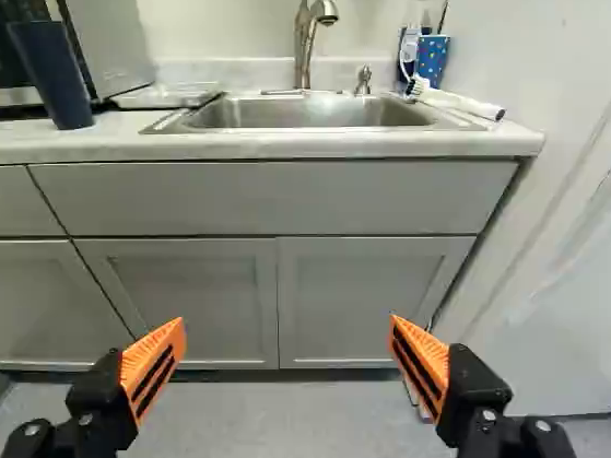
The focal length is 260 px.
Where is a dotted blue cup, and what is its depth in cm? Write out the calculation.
Location: (432, 58)
Edges: (417, 58), (446, 62)
Size in the image = sqrt((446 - 417)^2 + (62 - 58)^2) = 29 px
Actual size ≈ 7.9 cm
Distance = focal length * actual size / size in the image = 260 * 7.9 / 29 = 70.8 cm
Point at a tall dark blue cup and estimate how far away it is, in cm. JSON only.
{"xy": [40, 42], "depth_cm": 38.3}
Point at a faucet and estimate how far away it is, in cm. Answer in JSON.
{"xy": [322, 12], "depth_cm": 52.9}
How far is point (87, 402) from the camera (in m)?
0.099
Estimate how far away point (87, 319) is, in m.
0.644
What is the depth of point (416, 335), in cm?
15.0
